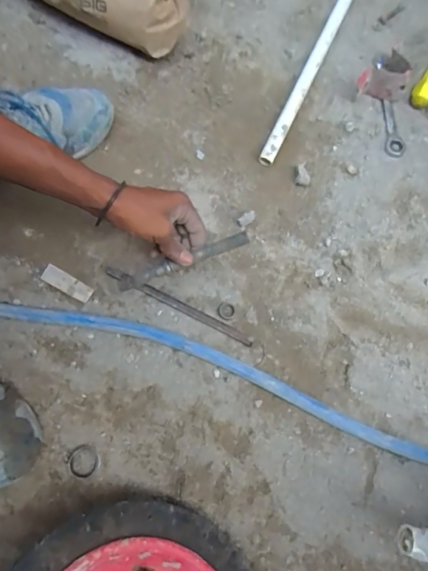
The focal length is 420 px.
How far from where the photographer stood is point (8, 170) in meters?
0.41

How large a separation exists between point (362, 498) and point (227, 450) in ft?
0.55

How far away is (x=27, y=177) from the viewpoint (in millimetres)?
413

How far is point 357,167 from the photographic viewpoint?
1.966 feet

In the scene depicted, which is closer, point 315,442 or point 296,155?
point 315,442

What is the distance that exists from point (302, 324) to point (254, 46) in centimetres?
43.5

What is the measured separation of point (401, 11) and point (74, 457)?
78.6 cm

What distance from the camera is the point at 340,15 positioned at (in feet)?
2.08

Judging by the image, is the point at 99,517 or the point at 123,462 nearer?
the point at 99,517

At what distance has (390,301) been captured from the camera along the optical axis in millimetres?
554

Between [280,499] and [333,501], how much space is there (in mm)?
63

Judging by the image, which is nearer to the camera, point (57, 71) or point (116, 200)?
point (116, 200)

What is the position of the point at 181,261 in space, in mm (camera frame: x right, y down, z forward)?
(-37, -27, 483)

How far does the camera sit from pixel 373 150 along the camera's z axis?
23.79 inches

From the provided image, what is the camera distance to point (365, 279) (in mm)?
561

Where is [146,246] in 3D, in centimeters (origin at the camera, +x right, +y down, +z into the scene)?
(-9.1, -5.3, 57.4)

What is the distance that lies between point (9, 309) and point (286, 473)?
0.40 metres

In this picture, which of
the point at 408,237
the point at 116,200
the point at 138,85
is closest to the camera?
the point at 116,200

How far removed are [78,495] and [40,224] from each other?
0.35 meters

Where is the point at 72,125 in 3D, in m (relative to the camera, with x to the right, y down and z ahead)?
(-0.190, -0.216, 0.570)

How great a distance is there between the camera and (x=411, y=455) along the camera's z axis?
1.650 ft

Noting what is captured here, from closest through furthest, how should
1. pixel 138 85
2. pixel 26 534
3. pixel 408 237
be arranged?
pixel 26 534 → pixel 408 237 → pixel 138 85

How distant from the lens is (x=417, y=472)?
0.51 metres
